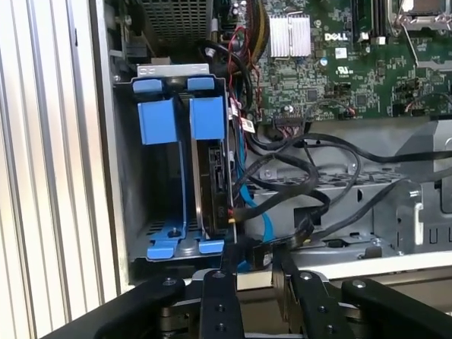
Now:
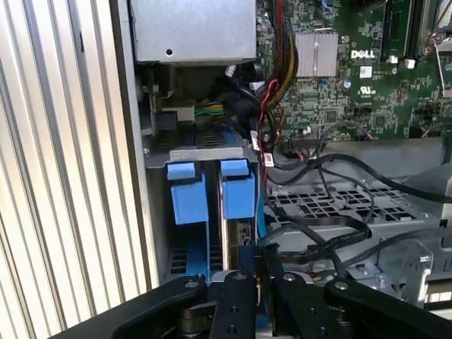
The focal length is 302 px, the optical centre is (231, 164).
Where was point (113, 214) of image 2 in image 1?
[96, 201]
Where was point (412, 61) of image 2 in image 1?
[383, 38]
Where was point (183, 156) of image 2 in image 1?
[150, 72]
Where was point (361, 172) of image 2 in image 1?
[350, 156]
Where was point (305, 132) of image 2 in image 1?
[287, 111]
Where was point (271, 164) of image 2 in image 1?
[251, 130]
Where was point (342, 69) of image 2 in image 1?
[317, 50]
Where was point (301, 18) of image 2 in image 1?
[275, 5]
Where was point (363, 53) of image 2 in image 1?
[336, 36]
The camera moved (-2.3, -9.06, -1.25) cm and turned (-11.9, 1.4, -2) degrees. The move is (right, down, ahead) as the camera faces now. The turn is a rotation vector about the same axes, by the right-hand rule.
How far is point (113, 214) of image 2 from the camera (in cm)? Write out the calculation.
Match in image 1: (96, 201)
Lens distortion: small
With the camera's turn undone = (96, 201) rotated by (11.9, -1.4, 2) degrees = (87, 133)
Disparity in y = 133 − 214 = -81 px
Pixels from centre = 133 − 164 = -31 px
Depth = (focal length × move down − pixels from centre × move ahead) / disparity = (302 × (-9.06) − (-31) × (-1.25)) / (-81) = (-2736.12 − 38.75) / (-81) = -2774.87 / (-81) = 34.3 cm
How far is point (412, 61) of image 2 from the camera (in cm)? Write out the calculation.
Match in image 1: (383, 38)
Lens distortion: small
With the camera's turn undone = (383, 38) rotated by (11.9, -1.4, 2) degrees = (397, -35)
Disparity in y = -35 − 61 = -96 px
Pixels from centre = -35 − 164 = -199 px
Depth = (focal length × move down − pixels from centre × move ahead) / disparity = (302 × (-9.06) − (-199) × (-1.25)) / (-96) = (-2736.12 − 248.75) / (-96) = -2984.87 / (-96) = 31.1 cm
